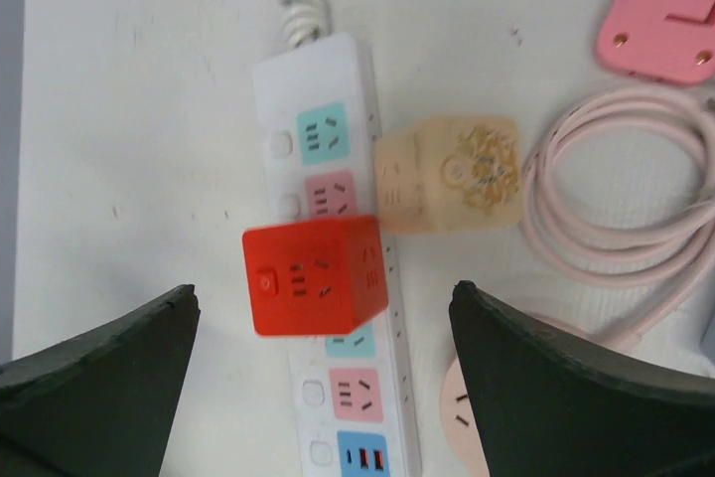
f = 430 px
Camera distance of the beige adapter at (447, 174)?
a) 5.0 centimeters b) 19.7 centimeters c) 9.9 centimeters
b)
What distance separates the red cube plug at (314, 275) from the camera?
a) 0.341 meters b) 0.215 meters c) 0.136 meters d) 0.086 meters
b)
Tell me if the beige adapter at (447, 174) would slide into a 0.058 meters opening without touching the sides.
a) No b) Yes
a)
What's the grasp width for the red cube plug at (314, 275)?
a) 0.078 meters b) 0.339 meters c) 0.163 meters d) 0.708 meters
a)
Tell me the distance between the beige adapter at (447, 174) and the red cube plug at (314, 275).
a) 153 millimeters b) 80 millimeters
b)
